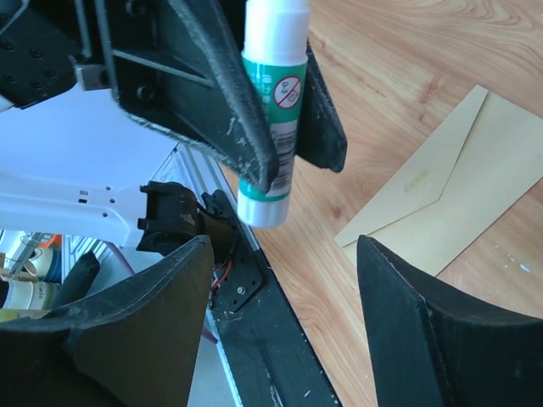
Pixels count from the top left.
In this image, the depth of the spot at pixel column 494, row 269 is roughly 30.0 centimeters.
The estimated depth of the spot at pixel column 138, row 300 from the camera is 8.3 centimeters.
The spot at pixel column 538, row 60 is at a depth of 32.5 centimeters.
